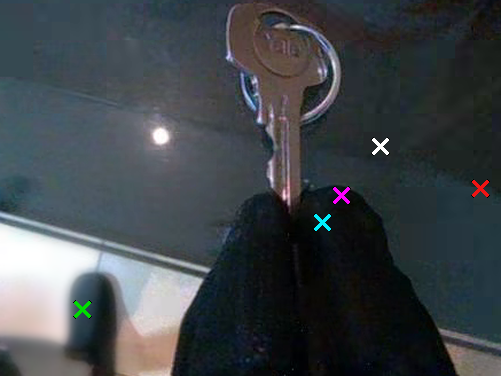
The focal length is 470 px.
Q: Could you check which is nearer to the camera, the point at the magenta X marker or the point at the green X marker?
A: the point at the magenta X marker
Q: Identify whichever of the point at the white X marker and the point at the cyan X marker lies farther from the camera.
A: the point at the white X marker
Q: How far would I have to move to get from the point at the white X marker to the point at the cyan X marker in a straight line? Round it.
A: 2 in
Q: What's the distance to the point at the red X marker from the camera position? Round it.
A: 5 in
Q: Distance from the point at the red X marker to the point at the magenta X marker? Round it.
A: 2 in
